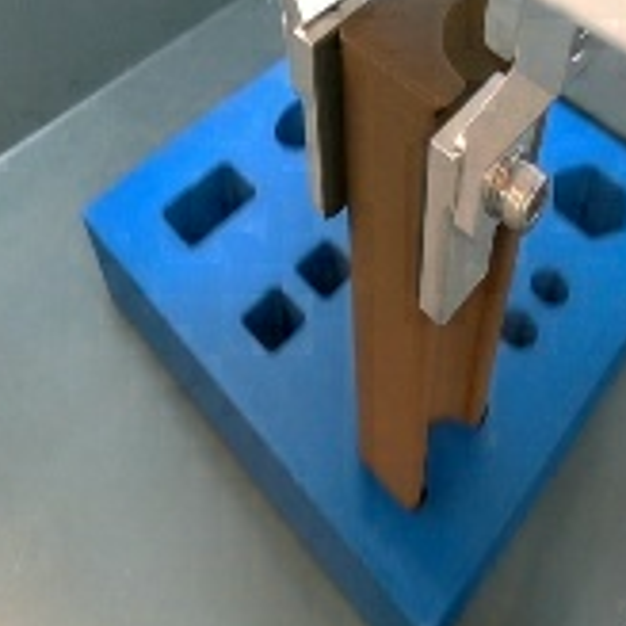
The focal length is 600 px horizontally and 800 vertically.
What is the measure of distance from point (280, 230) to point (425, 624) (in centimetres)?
15.7

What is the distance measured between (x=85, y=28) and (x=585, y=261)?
13.57 inches

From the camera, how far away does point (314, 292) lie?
306 millimetres

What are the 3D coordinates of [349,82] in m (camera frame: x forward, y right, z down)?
(0.129, 0.008, -0.037)

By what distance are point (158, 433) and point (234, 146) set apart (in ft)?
0.396

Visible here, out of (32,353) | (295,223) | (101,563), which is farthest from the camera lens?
(32,353)

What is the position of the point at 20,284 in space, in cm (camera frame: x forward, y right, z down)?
(35.7, -16.7, -1.2)

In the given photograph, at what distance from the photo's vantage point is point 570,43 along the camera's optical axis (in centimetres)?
9.0

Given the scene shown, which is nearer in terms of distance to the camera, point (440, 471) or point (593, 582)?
point (440, 471)

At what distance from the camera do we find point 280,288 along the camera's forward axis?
0.279 meters

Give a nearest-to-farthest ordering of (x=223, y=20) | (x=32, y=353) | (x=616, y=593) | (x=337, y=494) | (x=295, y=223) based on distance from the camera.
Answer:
(x=337, y=494)
(x=616, y=593)
(x=295, y=223)
(x=32, y=353)
(x=223, y=20)

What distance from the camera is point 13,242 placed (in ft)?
1.230

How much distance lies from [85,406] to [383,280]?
0.691 feet

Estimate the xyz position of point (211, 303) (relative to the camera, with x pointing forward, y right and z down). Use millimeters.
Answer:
(277, -45, -3)

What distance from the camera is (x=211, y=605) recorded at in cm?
25.9

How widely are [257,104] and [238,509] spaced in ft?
0.561

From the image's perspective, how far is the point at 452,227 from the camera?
4.74 inches

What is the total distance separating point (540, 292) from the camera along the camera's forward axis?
0.285 metres

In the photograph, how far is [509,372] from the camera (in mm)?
250

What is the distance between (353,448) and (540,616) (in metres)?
0.102

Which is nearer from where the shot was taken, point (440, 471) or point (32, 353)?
point (440, 471)

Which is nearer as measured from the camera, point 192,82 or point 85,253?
point 85,253

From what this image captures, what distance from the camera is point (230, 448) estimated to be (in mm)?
291
